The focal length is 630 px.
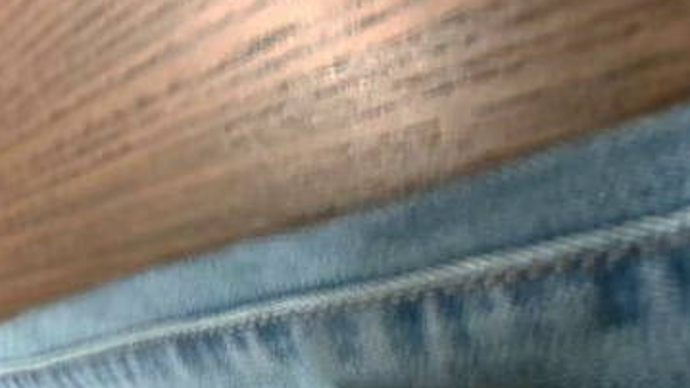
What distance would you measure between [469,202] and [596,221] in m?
0.015

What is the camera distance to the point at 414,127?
7.7cm

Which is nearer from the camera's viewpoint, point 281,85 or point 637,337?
point 637,337

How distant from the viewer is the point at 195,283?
0.113 m

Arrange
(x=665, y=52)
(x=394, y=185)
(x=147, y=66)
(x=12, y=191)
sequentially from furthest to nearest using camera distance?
(x=12, y=191), (x=147, y=66), (x=394, y=185), (x=665, y=52)

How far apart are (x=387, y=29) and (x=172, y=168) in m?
0.050

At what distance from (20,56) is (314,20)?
74 millimetres

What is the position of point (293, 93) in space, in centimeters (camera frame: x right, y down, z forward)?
(-0.7, -1.4, 8.7)

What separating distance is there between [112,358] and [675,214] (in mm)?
119

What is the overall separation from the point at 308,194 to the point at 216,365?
0.148 feet

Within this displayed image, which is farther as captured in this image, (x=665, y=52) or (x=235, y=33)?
(x=235, y=33)

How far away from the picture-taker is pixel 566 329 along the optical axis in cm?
7.2

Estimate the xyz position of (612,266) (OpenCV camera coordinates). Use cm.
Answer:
(2.9, 0.8, 6.7)

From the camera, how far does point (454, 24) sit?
0.230 ft

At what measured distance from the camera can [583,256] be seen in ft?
0.224

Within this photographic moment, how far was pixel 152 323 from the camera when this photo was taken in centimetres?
12.5

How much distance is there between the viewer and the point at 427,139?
77 millimetres

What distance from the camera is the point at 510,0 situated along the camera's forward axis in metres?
0.066

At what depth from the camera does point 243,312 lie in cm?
10.6

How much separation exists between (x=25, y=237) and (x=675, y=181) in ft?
0.466

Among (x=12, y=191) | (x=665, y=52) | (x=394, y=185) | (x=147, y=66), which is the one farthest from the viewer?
(x=12, y=191)

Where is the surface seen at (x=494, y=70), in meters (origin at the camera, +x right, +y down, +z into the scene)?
(0.016, -0.014, 0.069)

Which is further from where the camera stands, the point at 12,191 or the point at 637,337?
the point at 12,191
